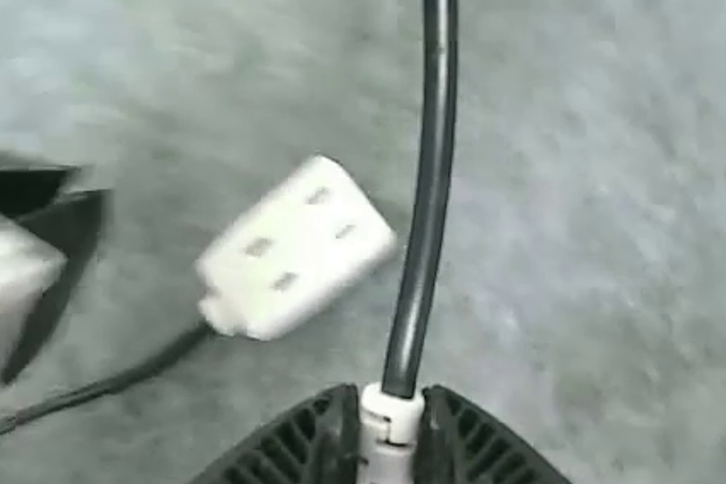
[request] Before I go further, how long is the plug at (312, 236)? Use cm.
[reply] The real-world length of the plug at (312, 236) comes to approximately 6 cm.
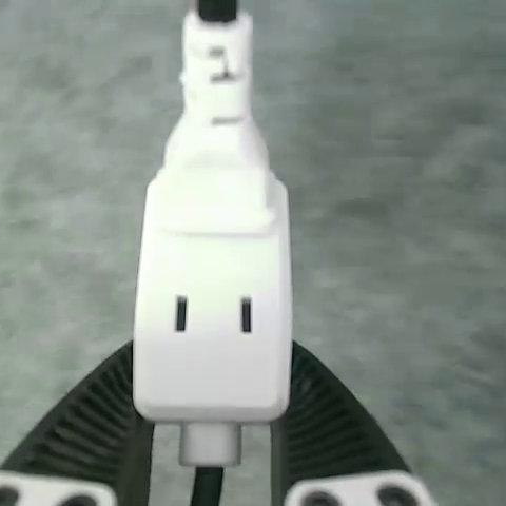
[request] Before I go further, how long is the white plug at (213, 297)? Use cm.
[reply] The real-world length of the white plug at (213, 297) comes to approximately 9 cm.
